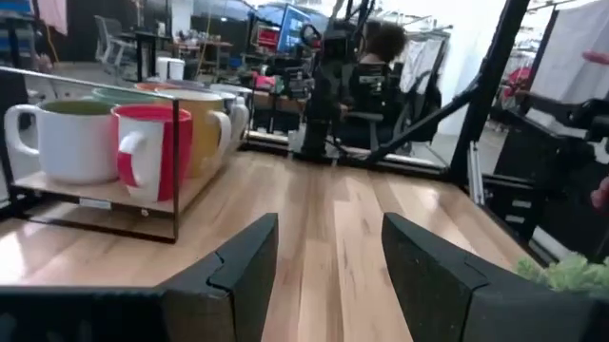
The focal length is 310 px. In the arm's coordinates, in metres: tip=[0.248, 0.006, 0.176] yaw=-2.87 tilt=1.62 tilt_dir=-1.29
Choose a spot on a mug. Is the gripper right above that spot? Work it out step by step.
Mug: pixel (74, 152)
Going straight down, the gripper lands: below the image
Error right in the image ≈ -0.280 m
Error up in the image ≈ 0.252 m
Image right, in the arm's axes = (cos(yaw), sin(yaw)) = (cos(-2.87), sin(-2.87)) = (-0.963, -0.268)
Image up, in the arm's axes = (-sin(yaw), cos(yaw)) = (0.268, -0.963)
Move = error right × image right + error up × image up = -0.280 × (-0.963, -0.268) + 0.252 × (0.268, -0.963) = (0.337, -0.168) m
Target = tip + move = (0.248, 0.006) + (0.337, -0.168) = (0.585, -0.162) m
Distance to move = √(0.337² + (-0.168)²) = 0.377 m
Lined up (within 0.02 m)? 0.377 ≥ 0.02, so no
